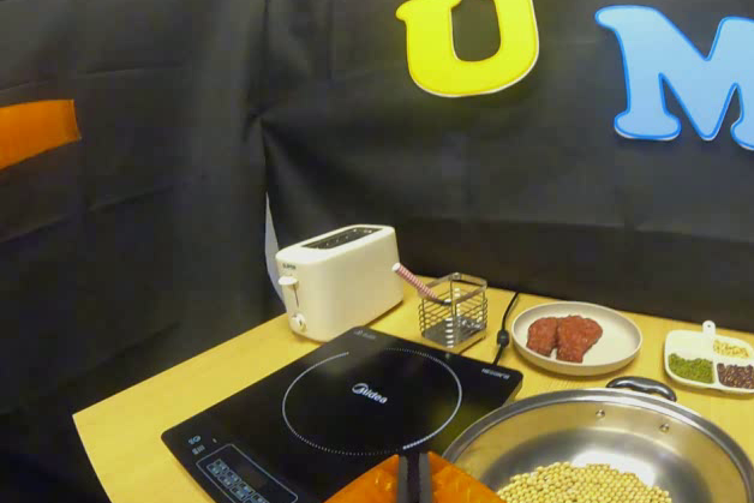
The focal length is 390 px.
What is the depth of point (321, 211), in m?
0.925
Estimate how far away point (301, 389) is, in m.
0.429
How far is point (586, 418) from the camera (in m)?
0.337
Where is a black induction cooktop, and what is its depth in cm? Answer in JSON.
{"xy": [380, 396], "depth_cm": 41.1}
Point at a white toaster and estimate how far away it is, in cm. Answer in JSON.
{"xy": [341, 286], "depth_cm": 61.5}
